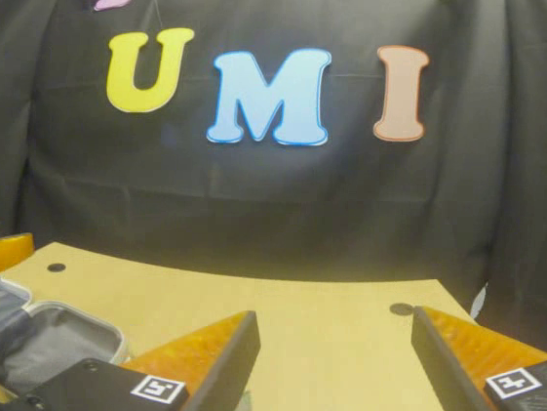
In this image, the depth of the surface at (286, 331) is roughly 0.556 m.
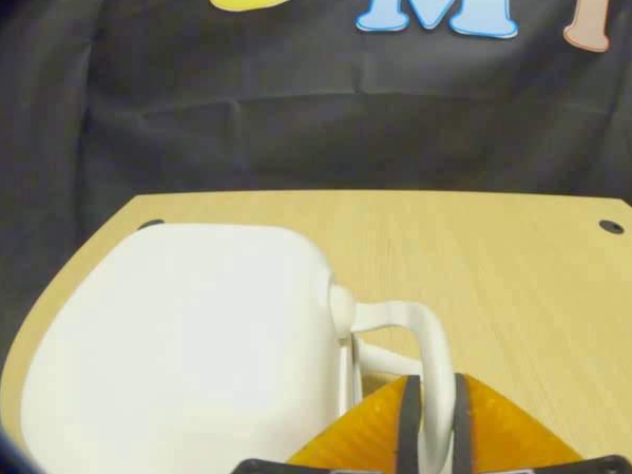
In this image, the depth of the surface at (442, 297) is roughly 0.404 m.
